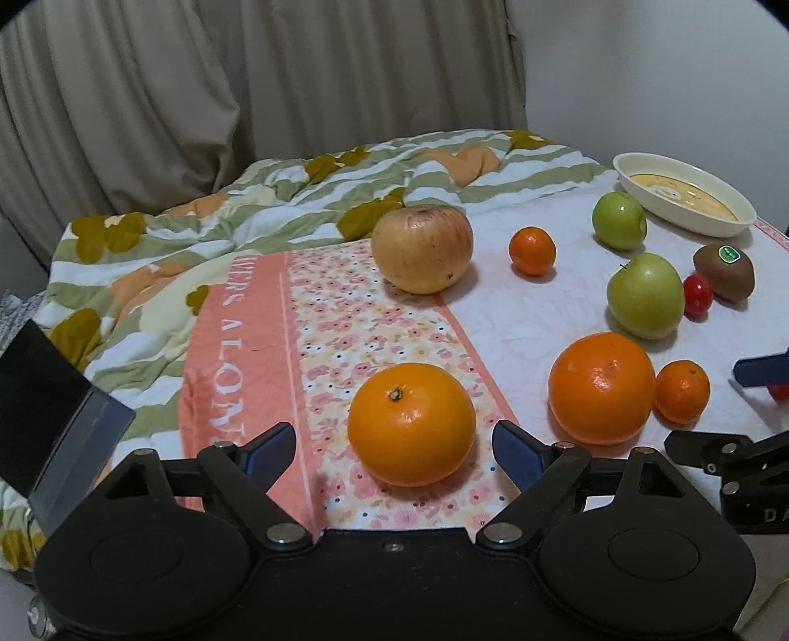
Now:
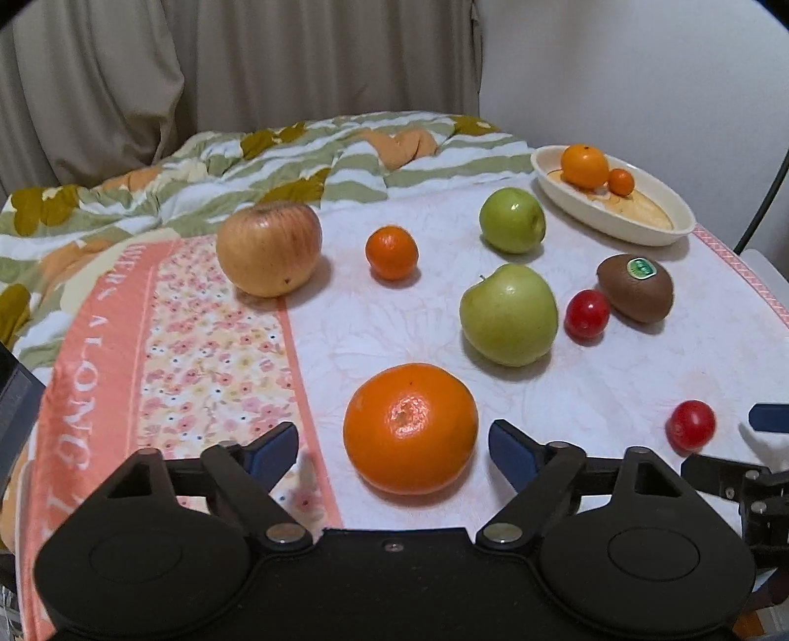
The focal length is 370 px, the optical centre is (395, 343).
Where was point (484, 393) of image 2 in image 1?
hidden
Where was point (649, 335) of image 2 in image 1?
[739, 311]
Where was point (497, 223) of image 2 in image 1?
[610, 223]
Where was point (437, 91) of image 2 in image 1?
[485, 110]
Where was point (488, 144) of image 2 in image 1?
[546, 156]
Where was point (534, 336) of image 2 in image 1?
[671, 311]
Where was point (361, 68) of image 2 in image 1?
[410, 91]
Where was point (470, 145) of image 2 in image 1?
[529, 158]
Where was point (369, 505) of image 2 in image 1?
hidden
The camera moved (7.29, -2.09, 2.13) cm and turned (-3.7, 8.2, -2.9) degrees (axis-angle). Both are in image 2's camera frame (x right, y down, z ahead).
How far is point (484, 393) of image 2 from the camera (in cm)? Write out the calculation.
Match in image 1: hidden, so can't triangulate
Depth ≈ 19.5 cm
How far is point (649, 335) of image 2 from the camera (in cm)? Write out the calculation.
Match in image 1: (739, 311)
Lens distortion: too large to triangulate
Depth ≈ 22.1 cm
